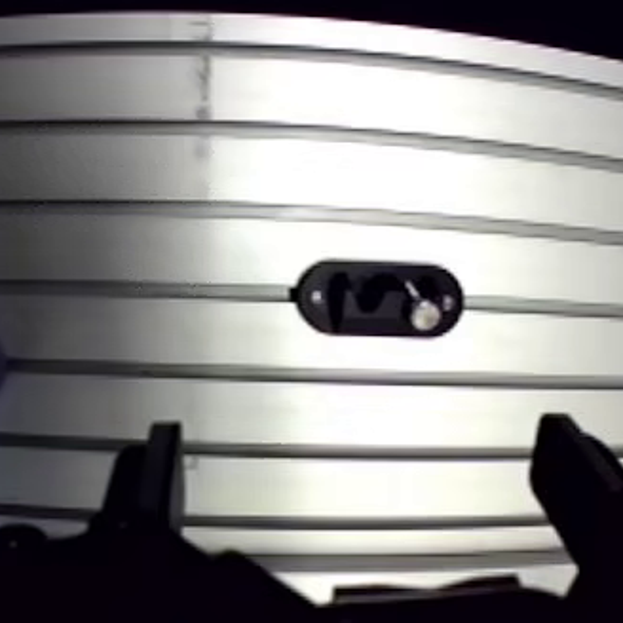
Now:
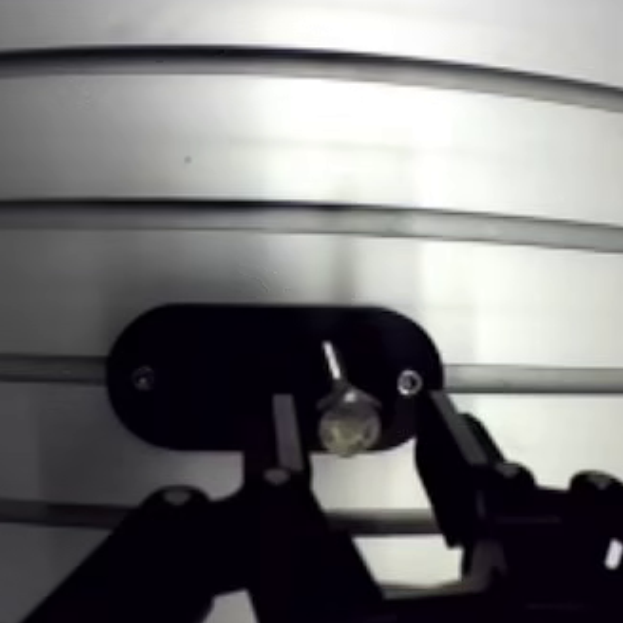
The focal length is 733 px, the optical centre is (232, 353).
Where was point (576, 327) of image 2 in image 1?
[534, 278]
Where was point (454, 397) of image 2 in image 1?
[470, 313]
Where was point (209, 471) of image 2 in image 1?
[345, 349]
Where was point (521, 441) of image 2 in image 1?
[505, 338]
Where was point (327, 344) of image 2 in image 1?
[408, 282]
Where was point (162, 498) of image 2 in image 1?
on the gripper
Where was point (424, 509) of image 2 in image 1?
[454, 374]
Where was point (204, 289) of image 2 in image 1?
[345, 253]
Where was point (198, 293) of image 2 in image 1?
[342, 255]
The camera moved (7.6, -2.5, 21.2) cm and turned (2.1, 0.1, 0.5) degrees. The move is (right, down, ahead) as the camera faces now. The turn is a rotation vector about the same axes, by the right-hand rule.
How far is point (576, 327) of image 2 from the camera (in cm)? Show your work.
Match in image 1: (534, 278)
Lens distortion: too large to triangulate
Depth by eye ≈ 23.0 cm
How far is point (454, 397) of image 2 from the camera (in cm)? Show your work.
Match in image 1: (470, 313)
Lens distortion: too large to triangulate
Depth by eye ≈ 23.4 cm
